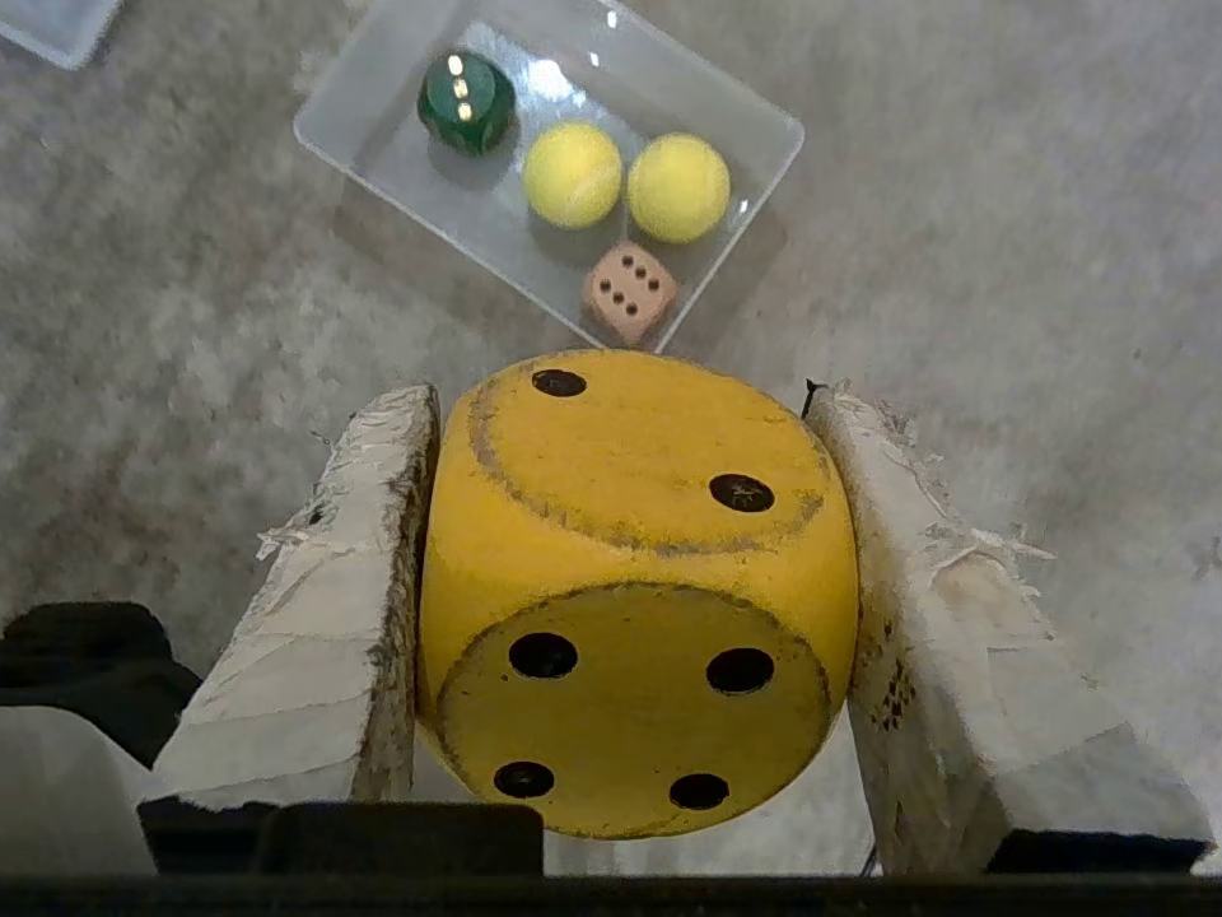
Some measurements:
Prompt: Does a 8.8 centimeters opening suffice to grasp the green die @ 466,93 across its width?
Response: yep

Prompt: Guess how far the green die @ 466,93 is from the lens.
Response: 51.6 centimeters

